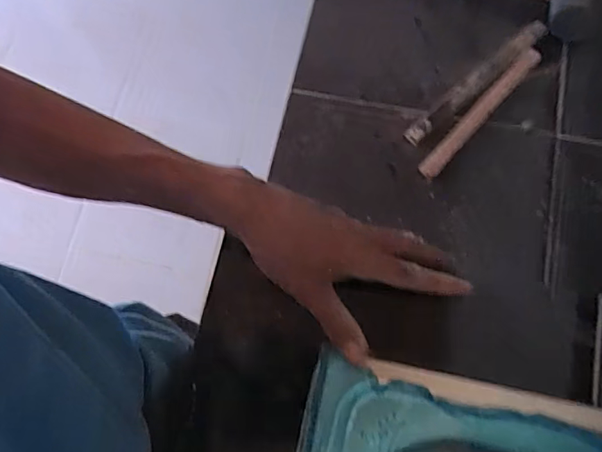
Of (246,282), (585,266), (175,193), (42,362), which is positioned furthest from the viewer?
(585,266)

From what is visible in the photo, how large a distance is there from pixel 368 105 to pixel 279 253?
0.933ft

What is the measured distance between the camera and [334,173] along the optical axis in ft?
1.808

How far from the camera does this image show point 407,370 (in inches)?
14.74

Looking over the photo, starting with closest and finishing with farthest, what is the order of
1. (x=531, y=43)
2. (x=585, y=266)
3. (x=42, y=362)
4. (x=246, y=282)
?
(x=42, y=362) → (x=246, y=282) → (x=585, y=266) → (x=531, y=43)

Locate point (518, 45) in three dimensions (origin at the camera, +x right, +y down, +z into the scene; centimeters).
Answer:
(25.1, -20.9, 57.9)

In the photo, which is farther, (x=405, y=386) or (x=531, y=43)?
(x=531, y=43)

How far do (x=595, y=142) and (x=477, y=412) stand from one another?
34.5 centimetres

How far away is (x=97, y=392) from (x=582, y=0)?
0.596 metres

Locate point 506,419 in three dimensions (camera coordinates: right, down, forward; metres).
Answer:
(0.149, 0.141, 0.364)

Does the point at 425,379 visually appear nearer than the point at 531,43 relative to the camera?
Yes

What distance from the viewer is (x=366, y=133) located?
0.564 m

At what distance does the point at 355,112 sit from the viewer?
0.572 meters

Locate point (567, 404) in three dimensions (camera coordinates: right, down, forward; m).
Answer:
(0.194, 0.130, 0.364)

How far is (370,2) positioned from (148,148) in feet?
1.309

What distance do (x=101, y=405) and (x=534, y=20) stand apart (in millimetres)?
589

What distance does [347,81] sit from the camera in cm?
61.2

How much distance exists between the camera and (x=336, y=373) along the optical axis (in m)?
0.373

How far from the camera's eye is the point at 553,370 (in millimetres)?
469

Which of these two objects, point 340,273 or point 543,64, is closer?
point 340,273

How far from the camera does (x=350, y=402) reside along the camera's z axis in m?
0.369

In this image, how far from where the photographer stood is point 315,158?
0.555m

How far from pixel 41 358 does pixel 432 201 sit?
0.395 meters
